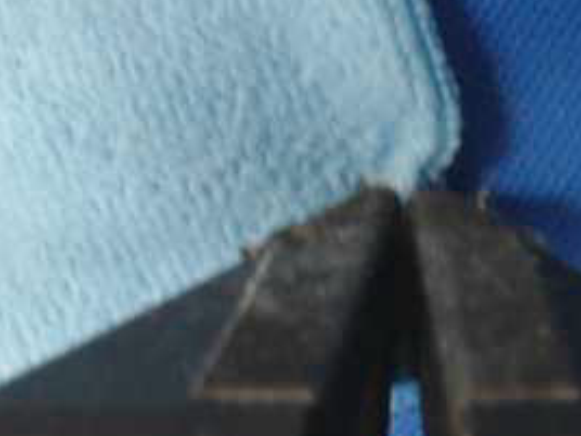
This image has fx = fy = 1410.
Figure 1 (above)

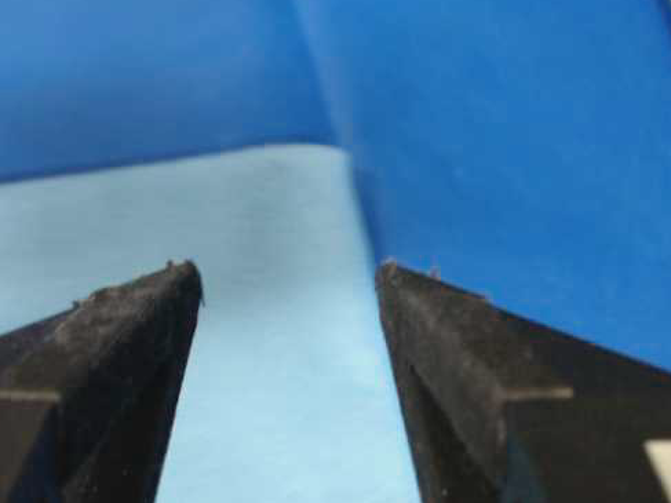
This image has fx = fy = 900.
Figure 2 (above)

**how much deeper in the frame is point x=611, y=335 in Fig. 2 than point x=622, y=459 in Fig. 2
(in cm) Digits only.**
24.0

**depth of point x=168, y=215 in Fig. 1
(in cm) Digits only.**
16.7

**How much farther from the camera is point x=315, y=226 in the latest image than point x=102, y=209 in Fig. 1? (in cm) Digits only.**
14.3

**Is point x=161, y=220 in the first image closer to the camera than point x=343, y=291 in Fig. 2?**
Yep.

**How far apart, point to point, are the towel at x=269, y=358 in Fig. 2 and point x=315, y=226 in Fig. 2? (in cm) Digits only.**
4.9

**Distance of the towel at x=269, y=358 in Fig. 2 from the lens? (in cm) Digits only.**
29.4

